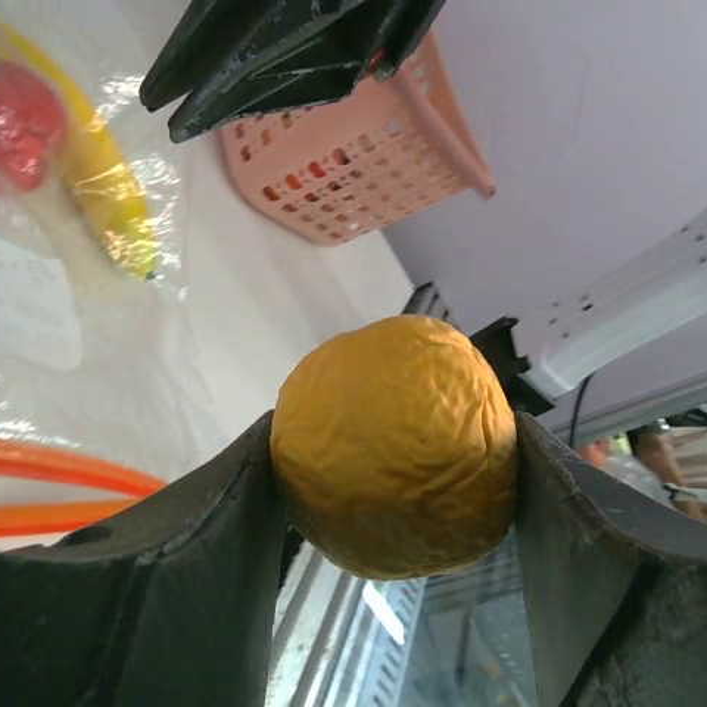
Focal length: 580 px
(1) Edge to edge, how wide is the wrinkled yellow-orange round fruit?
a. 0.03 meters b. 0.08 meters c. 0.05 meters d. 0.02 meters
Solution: c
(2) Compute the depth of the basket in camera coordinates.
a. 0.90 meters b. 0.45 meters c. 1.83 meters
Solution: b
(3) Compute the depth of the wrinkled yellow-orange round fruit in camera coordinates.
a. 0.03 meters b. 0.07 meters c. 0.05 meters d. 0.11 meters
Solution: d
